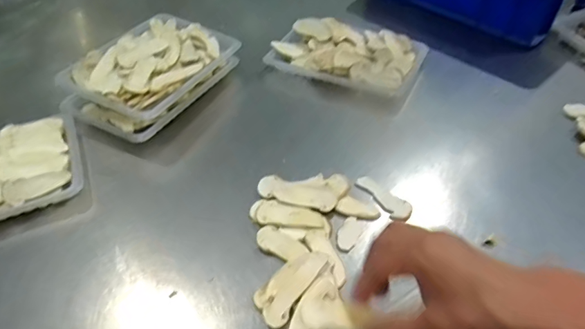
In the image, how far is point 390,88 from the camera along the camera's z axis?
571 millimetres

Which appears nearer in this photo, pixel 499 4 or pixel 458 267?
pixel 458 267

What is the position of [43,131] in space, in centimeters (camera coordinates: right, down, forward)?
(-29.6, -3.9, 52.3)

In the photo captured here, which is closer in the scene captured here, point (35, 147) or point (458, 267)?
point (458, 267)

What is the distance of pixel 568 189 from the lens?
0.55 m

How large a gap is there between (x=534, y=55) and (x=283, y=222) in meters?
0.54

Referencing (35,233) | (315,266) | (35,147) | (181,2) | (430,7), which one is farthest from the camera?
(181,2)

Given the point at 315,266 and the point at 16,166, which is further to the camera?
the point at 16,166

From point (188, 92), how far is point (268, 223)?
23.5 centimetres

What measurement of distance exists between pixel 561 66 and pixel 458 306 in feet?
1.97

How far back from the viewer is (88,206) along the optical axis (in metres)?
0.48

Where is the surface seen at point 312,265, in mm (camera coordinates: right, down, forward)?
(18, 90, 394)

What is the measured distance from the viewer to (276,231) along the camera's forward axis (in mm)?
434

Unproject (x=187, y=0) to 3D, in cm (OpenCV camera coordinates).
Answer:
(-22.8, -35.8, 95.8)

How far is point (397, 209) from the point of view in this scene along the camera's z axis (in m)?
0.46

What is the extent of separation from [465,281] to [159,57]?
0.46m

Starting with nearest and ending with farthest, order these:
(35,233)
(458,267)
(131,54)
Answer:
(458,267) → (35,233) → (131,54)

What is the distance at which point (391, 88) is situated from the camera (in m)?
0.57

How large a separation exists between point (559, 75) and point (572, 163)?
0.762 ft

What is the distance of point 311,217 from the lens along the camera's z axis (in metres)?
0.45

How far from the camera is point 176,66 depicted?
576 mm

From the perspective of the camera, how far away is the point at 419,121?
24.23 inches

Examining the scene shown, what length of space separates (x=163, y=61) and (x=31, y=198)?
0.738 ft
